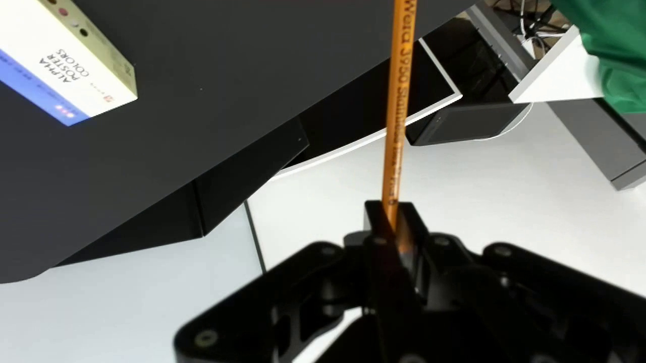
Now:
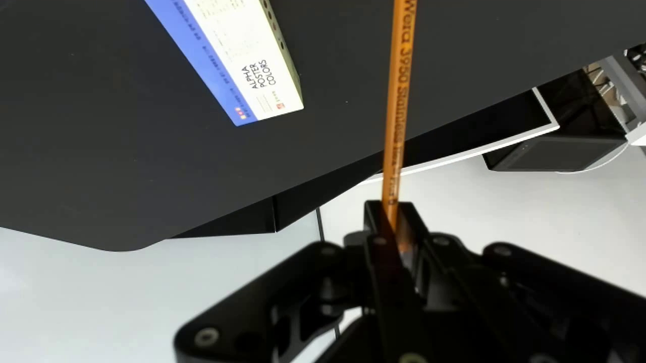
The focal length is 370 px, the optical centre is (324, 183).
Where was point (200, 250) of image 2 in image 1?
[122, 267]
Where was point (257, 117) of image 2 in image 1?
[87, 113]
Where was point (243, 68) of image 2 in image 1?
[41, 61]
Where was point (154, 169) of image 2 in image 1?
[7, 186]
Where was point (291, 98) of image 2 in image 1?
[117, 89]
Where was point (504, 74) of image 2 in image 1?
[356, 44]
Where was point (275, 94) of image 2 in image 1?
[94, 86]
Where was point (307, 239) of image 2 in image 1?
[237, 239]
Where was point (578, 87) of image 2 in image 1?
[486, 58]
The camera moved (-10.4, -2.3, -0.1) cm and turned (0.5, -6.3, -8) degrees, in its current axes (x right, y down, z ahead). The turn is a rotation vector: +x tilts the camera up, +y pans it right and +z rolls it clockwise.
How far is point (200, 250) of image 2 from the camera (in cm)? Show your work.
Same point in image 1: (122, 267)
Lens distortion: small
Corrected for the turn = (122, 267) rotated by (-0.5, 6.3, 8) degrees = (162, 241)
Parallax in x = 162 − 200 = -38 px
Pixels from centre = 162 − 324 = -162 px
Depth = (focal length × move right − pixels from centre × move ahead) / parallax = (370 × (-10.4) − (-162) × (-0.1)) / (-38) = (-3848 − 16.2) / (-38) = -3864.2 / (-38) = 101.7 cm
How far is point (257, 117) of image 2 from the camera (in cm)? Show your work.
Same point in image 1: (87, 113)
Lens distortion: small
Corrected for the turn = (87, 113) rotated by (-0.5, 6.3, 8) degrees = (152, 93)
Parallax in x = 152 − 257 = -105 px
Pixels from centre = 152 − 324 = -172 px
Depth = (focal length × move right − pixels from centre × move ahead) / parallax = (370 × (-10.4) − (-172) × (-0.1)) / (-105) = (-3848 − 17.2) / (-105) = -3865.2 / (-105) = 36.8 cm
